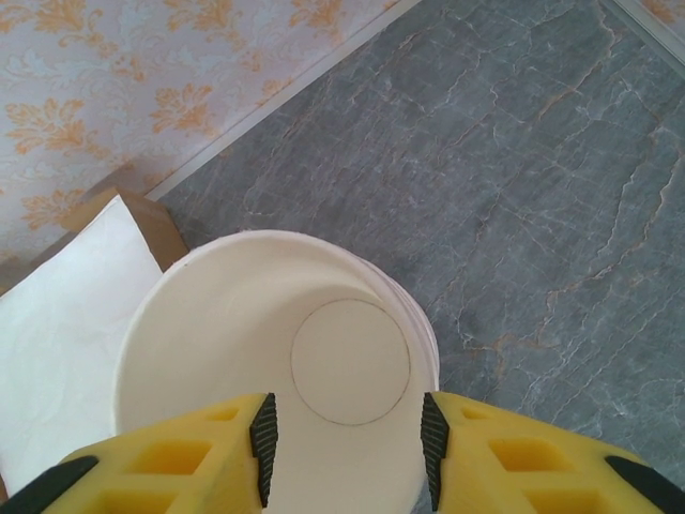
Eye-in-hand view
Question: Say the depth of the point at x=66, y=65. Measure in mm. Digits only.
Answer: 268

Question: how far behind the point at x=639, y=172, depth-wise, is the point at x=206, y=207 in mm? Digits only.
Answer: 84

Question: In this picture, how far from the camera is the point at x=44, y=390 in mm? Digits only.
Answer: 325

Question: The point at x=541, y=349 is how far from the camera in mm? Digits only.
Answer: 279

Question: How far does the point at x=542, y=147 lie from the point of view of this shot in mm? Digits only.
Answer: 302

